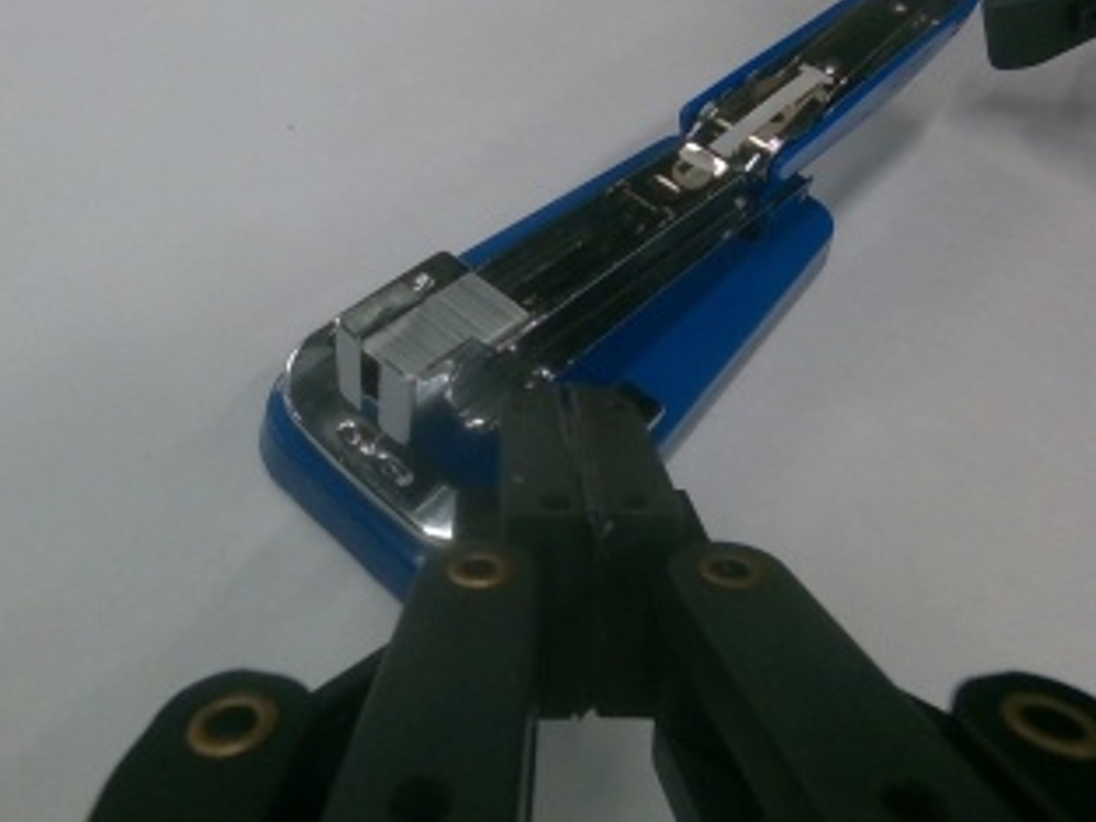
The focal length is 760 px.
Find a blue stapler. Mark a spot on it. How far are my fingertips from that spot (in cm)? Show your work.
Where the fingertips would meet: pixel (551, 453), depth: about 11.4 cm
Blue stapler: pixel (628, 288), depth: about 13.3 cm
Ahead = object depth - fingertip depth = 13.3 - 11.4 = 1.9 cm
Right of the fingertips: about 1.5 cm
Down from the fingertips: about -2.8 cm
Straight-line distance = sqrt(ahead^2 + right^2 + down^2) = sqrt(1.9^2 + 1.5^2 + (-2.8)^2) = 3.7 cm
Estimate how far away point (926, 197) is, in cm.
20.4
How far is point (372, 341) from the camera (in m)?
0.102
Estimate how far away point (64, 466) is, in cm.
12.9
